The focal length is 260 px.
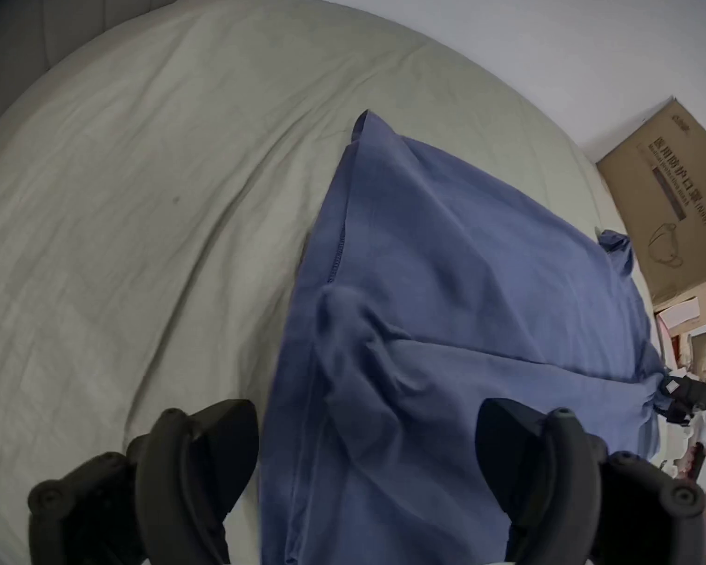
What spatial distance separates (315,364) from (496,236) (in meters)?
0.20

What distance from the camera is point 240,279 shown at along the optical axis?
12.5 cm

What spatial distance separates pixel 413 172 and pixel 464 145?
4.38 inches

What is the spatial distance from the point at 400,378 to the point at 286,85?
10.21 inches

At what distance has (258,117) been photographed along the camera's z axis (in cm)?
17.1

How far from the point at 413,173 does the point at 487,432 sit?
176mm

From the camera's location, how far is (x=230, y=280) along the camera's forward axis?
4.85 inches

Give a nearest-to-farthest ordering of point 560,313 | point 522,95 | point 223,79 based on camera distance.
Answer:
point 223,79 → point 560,313 → point 522,95

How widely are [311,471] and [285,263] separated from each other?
10.8 centimetres

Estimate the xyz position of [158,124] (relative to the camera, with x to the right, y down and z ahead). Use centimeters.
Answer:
(-15.0, -12.1, 14.3)

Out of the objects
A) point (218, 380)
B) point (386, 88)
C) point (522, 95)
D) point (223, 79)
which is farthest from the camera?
point (522, 95)

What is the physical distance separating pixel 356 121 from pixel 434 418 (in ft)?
0.76

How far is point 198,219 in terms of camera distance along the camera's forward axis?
5.08 inches

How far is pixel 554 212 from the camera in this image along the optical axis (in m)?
0.27

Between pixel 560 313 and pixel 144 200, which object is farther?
pixel 560 313

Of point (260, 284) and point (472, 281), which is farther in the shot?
point (472, 281)

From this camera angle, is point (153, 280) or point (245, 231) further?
point (245, 231)

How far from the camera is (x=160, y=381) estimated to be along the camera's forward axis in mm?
95

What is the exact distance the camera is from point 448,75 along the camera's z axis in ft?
1.16

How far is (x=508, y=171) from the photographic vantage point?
259mm

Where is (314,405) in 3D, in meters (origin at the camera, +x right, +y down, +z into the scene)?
(-0.018, 0.056, 0.113)

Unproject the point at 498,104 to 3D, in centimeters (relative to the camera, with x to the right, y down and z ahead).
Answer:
(26.9, -34.0, 37.8)

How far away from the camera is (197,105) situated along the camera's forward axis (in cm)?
16.0
